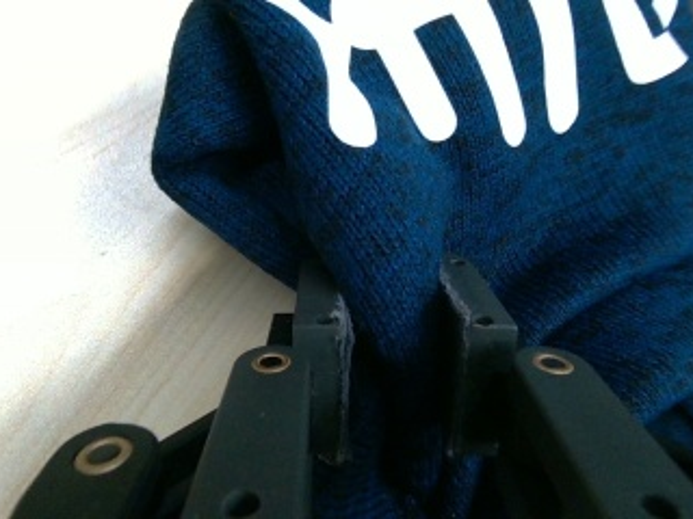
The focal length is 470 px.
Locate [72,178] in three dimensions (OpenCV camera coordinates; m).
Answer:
(-0.068, -0.020, 0.116)

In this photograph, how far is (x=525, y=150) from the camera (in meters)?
0.116

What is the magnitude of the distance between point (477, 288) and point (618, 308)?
52 millimetres

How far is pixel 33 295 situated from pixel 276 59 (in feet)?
0.253

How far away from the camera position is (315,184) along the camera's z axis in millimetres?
85

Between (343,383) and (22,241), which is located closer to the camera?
(343,383)

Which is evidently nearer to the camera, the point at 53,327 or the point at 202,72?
the point at 202,72

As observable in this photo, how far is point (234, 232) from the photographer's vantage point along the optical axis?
0.311ft

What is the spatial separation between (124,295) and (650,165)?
0.147 meters

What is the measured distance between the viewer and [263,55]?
0.269 feet

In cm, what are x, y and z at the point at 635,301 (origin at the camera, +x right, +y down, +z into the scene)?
(7.2, 1.1, 11.7)

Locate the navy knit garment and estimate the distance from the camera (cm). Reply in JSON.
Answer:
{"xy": [533, 204], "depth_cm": 12.4}

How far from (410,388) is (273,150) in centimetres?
5.5

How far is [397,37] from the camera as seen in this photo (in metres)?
0.094

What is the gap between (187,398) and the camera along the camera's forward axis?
113 mm

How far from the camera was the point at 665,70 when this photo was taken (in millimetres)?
136

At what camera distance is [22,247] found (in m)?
0.108

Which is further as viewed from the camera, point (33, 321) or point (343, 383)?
point (33, 321)
